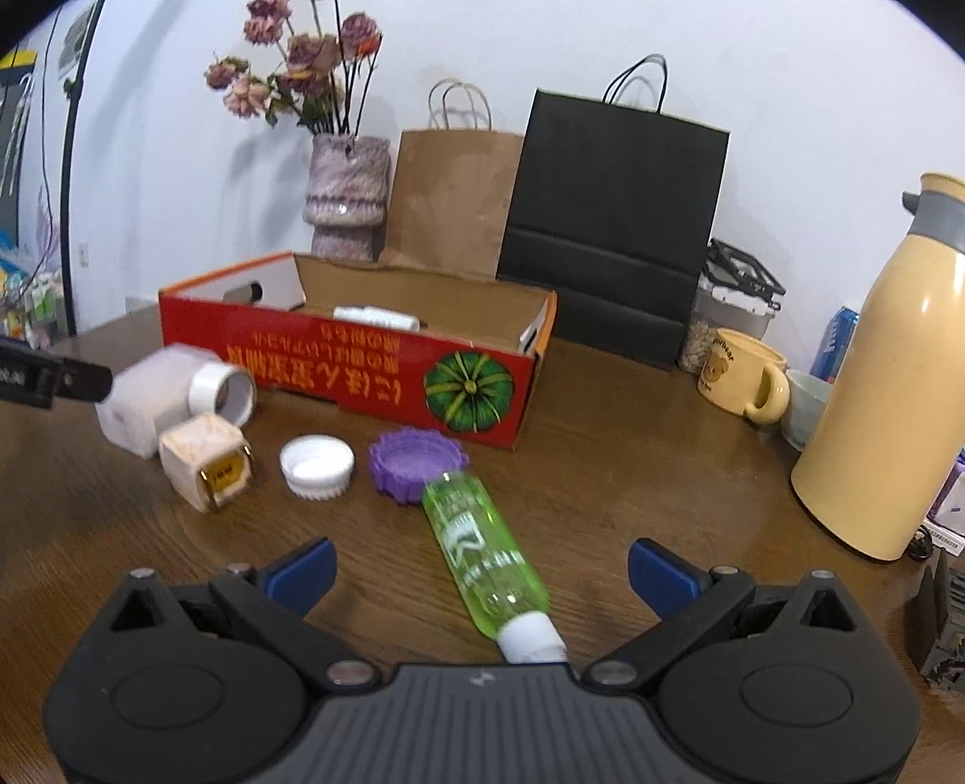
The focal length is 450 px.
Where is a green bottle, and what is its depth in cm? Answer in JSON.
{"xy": [504, 594], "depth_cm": 16.7}
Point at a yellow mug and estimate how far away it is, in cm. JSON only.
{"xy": [742, 377], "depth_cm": 44.0}
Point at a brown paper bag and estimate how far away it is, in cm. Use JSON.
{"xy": [453, 183], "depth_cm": 57.8}
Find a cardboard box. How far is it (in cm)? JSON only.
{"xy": [460, 377], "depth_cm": 28.9}
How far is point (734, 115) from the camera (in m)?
0.451
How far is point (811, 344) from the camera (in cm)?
56.3
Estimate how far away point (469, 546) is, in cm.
18.6
